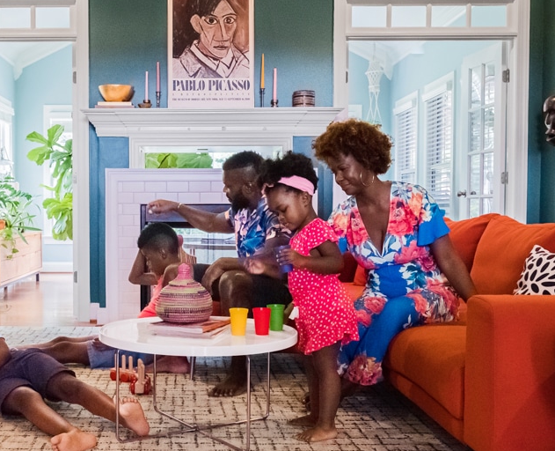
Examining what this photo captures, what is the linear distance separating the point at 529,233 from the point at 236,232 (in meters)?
1.32

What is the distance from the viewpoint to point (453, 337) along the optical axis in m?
2.12

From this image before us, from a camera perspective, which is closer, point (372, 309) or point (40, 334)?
point (372, 309)

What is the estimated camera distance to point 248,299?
287 cm

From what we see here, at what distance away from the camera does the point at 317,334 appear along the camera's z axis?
86.1 inches

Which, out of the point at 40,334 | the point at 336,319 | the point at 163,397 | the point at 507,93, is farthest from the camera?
the point at 507,93

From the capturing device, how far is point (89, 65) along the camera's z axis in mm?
4447

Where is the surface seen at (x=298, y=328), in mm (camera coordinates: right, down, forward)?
(75, 364, 2284)

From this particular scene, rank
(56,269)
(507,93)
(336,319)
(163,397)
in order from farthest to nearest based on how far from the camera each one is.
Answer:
(56,269)
(507,93)
(163,397)
(336,319)

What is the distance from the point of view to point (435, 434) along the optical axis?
231cm

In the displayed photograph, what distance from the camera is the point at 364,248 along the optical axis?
2486mm

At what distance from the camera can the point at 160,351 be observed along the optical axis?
187 centimetres

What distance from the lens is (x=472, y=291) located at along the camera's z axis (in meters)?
2.39

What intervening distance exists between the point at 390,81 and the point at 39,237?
4894 millimetres

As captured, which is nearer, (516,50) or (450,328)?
(450,328)

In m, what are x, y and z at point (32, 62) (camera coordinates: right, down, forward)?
(-3.11, -2.07, 7.94)

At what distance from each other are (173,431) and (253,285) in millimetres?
806

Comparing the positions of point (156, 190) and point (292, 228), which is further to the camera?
point (156, 190)

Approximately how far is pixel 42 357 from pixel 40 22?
6.99 metres

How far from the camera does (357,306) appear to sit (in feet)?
8.15

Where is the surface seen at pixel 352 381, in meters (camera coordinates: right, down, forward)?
(0.28, 0.59, 2.46)

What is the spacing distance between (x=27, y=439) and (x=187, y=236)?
2236mm

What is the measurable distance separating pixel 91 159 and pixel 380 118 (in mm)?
5037
